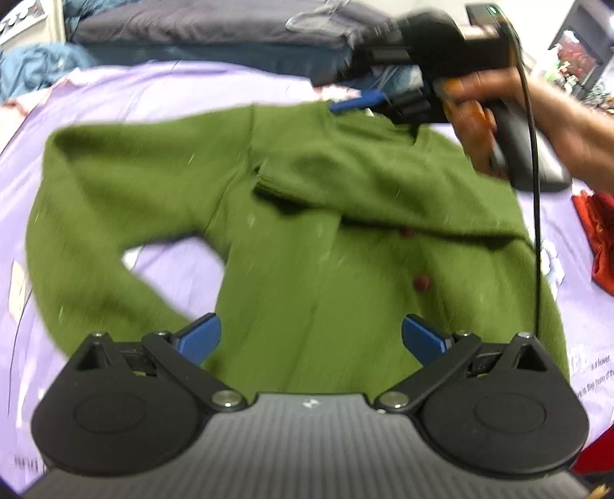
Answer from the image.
<question>How far is it from the lilac bedsheet at (x=126, y=92) over to the green cardigan at (x=291, y=245)?
[a] 149 cm [b] 62 cm [c] 96 cm [d] 40 cm</question>
<answer>[d]</answer>
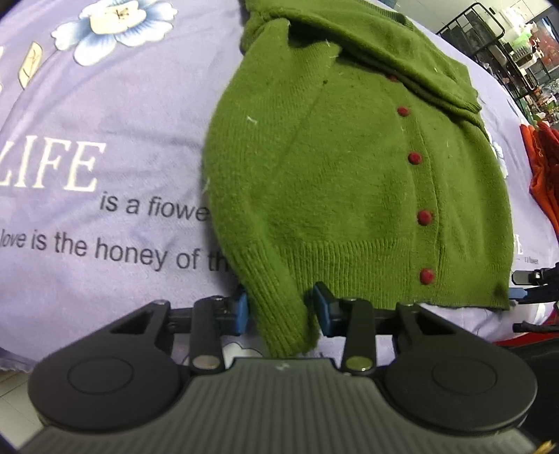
<question>How far is it from point (x=150, y=165) over to the green knit cardigan at (x=335, y=182)?
[a] 15 cm [b] 32 cm</question>
<answer>[a]</answer>
